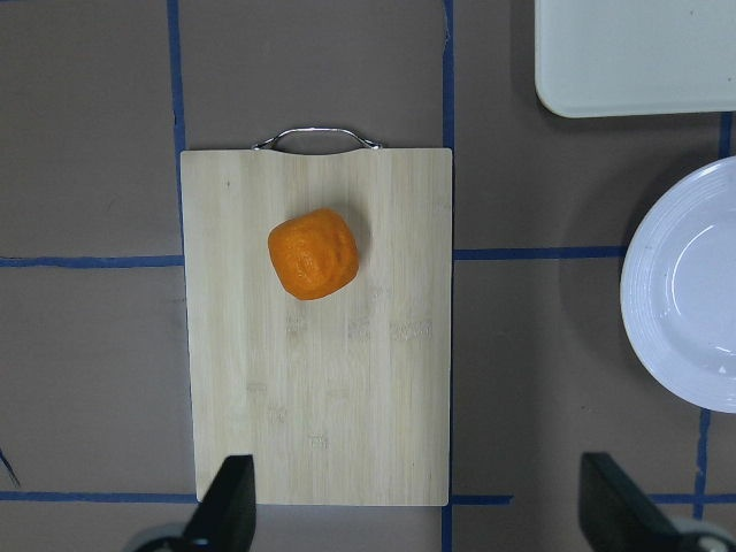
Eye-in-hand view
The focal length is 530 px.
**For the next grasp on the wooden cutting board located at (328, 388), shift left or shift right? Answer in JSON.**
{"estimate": "left"}

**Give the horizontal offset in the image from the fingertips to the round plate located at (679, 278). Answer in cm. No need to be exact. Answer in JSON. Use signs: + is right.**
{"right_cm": 26}

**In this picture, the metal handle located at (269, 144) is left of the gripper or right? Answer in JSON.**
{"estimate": "left"}

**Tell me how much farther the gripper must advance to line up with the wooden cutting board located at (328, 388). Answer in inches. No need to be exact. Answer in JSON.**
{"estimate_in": 13}

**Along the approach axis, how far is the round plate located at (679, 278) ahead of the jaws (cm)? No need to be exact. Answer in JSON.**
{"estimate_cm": 31}

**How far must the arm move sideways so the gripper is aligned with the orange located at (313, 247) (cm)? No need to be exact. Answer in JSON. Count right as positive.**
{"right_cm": -6}

